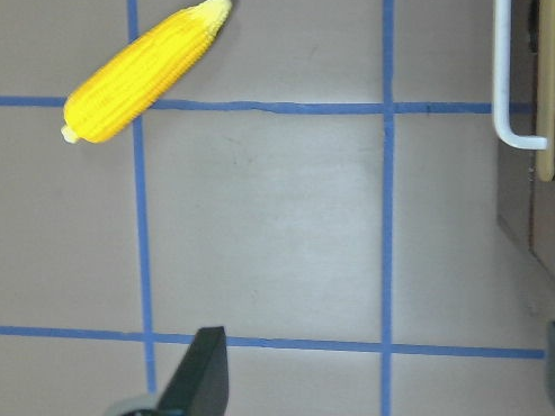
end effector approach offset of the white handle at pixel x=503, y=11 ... 17.7 cm
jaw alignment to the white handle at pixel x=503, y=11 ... right: 8.6 cm / up: 12.2 cm
